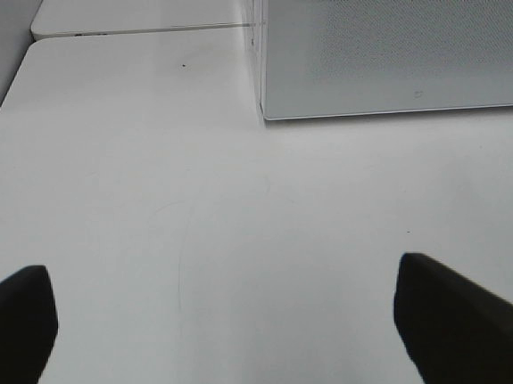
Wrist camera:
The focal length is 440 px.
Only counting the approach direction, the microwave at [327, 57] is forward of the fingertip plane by 38.2 cm.
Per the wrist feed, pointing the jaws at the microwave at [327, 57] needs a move up.
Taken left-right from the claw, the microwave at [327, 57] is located 11.3 cm right.
